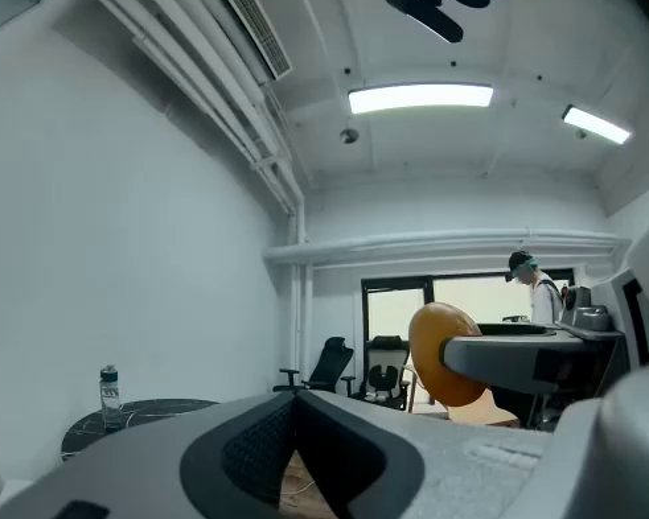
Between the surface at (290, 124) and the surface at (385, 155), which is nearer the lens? the surface at (290, 124)
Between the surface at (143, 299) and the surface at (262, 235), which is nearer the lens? the surface at (143, 299)
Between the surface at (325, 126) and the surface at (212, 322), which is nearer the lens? the surface at (212, 322)
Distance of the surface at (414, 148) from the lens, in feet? 8.4 ft
